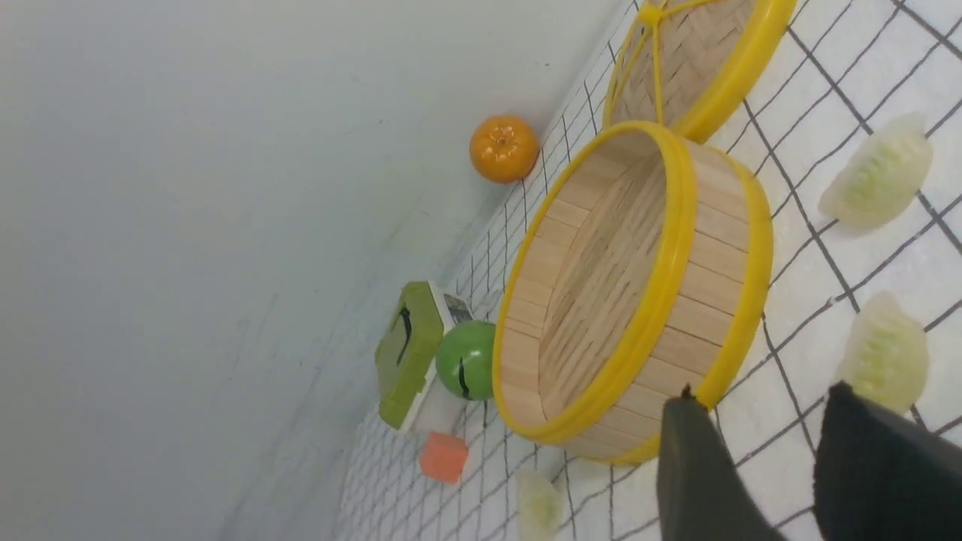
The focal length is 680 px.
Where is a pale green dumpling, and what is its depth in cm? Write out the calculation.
Position in the image: (866, 197)
Opposite edges: (856, 151), (913, 196)
Span in the image = √((913 - 856)² + (196 - 151)²) = 73 px
Physical span ≈ 3.1 cm
Distance from the camera = focal length · physical span / span in the image = 680 · 3.1 / 73 = 28.9 cm
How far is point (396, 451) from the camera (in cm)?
91.8
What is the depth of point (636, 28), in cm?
54.8
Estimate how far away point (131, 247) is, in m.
0.923
